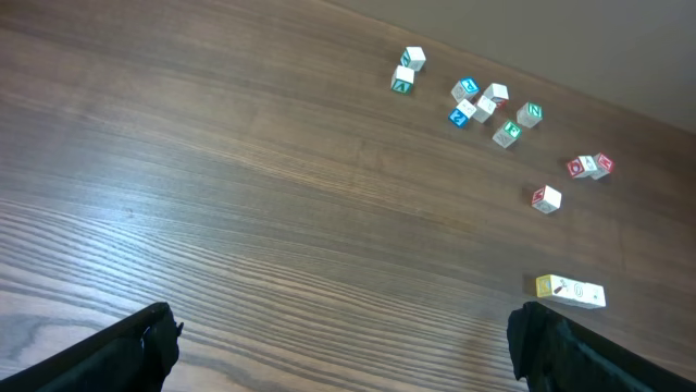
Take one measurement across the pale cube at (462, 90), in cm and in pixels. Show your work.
Real span ≈ 4.3 cm
Opposite edges: (452, 95), (475, 84)
Span in pixels = sqrt((475 - 452)^2 + (95 - 84)^2) = 25 px
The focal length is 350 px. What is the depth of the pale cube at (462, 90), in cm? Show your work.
Depth = focal length * real span / span in pixels = 350 * 4.3 / 25 = 60.2 cm
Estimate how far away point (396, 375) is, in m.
0.422
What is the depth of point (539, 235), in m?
0.560
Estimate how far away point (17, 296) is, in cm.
36.2
